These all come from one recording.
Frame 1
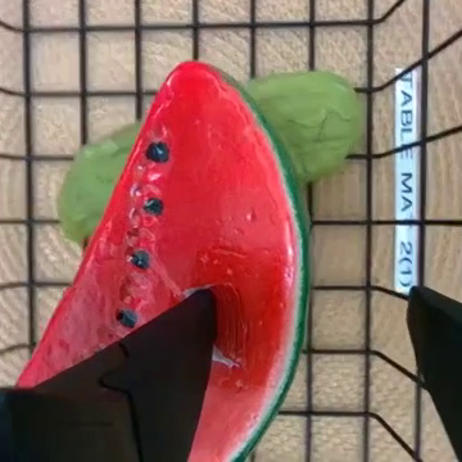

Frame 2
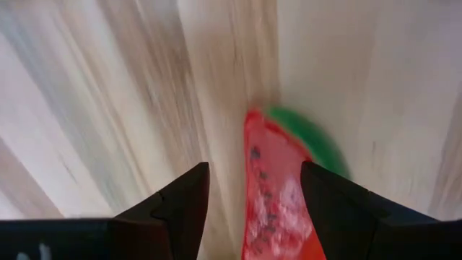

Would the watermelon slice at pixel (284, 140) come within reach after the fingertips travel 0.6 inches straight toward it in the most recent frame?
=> No
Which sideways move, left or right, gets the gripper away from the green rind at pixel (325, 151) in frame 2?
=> Left
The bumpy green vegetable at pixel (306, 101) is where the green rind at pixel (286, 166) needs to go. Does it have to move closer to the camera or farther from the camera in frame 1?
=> Farther
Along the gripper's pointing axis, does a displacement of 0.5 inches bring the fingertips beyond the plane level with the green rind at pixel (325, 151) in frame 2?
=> No
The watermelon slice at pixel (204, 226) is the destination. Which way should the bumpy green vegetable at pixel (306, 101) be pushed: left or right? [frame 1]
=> Left
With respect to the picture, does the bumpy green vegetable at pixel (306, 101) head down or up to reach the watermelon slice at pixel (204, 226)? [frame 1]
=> Down
